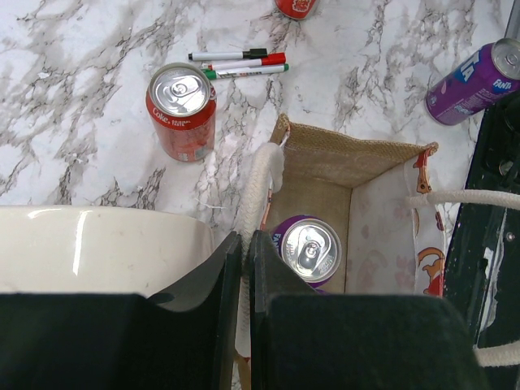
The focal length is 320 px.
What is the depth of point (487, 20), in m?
0.52
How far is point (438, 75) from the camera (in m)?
0.48
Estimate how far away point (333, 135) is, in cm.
25.3
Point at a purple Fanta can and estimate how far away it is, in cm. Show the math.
Location: (488, 76)
Edges: (465, 61), (490, 105)
Size in the image = √((490 - 465)² + (105 - 61)²) = 51 px
Actual size ≈ 6.2 cm
Distance = focal length × actual size / size in the image = 320 × 6.2 / 51 = 38.9 cm
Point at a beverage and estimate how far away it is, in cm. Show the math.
Location: (181, 97)
Edges: (149, 112), (214, 112)
Size in the image = 214 - 149 = 65 px
Actual size ≈ 5.9 cm
Distance = focal length × actual size / size in the image = 320 × 5.9 / 65 = 29.0 cm
